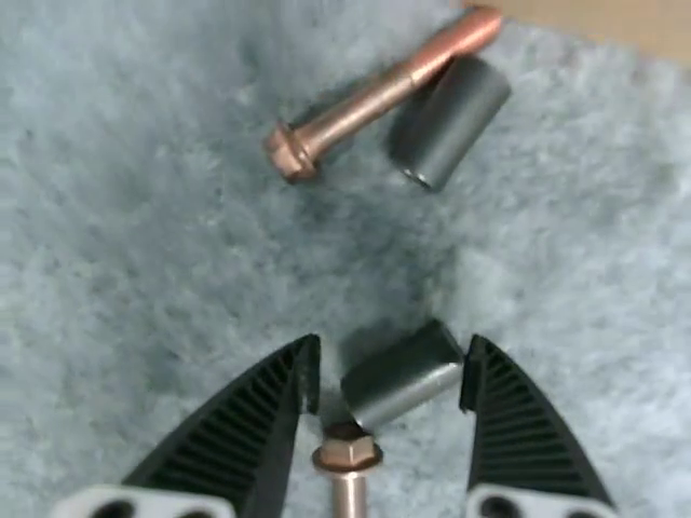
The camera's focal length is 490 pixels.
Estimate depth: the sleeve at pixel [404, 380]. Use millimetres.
approximately 132 millimetres
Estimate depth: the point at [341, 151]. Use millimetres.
approximately 146 millimetres
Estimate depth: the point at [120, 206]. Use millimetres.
approximately 158 millimetres
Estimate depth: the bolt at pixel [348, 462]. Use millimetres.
approximately 137 millimetres
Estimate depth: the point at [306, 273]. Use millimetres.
approximately 148 millimetres
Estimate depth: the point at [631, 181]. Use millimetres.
approximately 135 millimetres
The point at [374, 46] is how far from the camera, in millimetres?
approximately 145 millimetres
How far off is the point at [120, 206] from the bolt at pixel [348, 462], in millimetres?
approximately 107 millimetres
